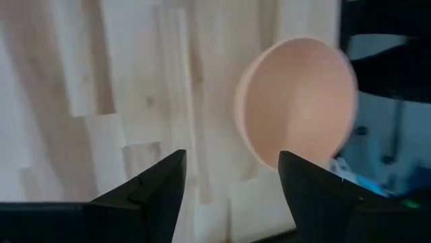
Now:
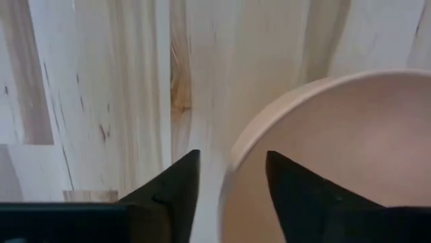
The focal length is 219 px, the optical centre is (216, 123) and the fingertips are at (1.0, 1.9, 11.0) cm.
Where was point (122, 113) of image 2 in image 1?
[161, 87]
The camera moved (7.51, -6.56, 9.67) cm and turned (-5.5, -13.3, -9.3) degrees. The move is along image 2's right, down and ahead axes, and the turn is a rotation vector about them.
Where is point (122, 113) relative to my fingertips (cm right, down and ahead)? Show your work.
Same point in image 1: (161, 87)
Lens distortion: small
Corrected for the turn = (161, 87) rotated by (5.5, 13.3, 9.3) degrees = (220, 62)
Parallax in x = 220 - 122 = 98 px
Pixels from centre = 220 - 216 = 4 px
Depth = (focal length * move right - pixels from centre * move ahead) / parallax = (219 * 7.51 - 4 * 9.67) / 98 = (1644.69 - 38.68) / 98 = 1606.01 / 98 = 16.4 cm
Right of the camera = (x - centre x) * depth / focal length = (122 - 216) * 16.4 / 219 = -7.0 cm
Down from the camera = (y - centre y) * depth / focal length = (113 - 123) * 16.4 / 219 = -0.7 cm
From the fingertips = (right, down, depth) - fingertips = (-7.0, -0.7, 16.4) - (1.0, 1.9, 11.0) = (-8.0, -2.6, 5.4) cm
Between the fingers? no
